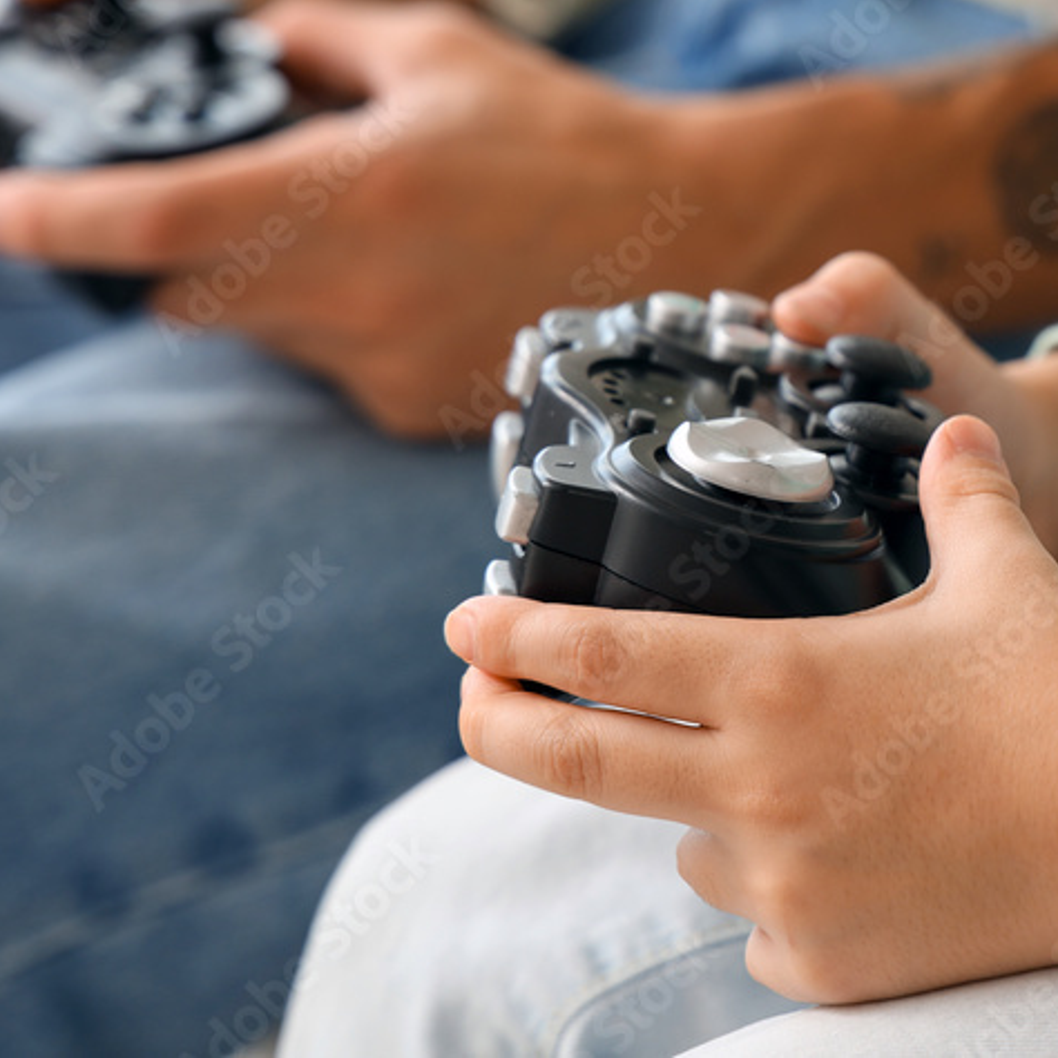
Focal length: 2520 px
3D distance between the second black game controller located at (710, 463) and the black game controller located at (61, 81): 15.0 inches
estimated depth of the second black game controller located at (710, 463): 18.6 inches
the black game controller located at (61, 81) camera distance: 30.6 inches
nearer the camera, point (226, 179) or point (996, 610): point (996, 610)
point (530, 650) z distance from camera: 18.6 inches
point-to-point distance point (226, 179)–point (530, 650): 10.4 inches
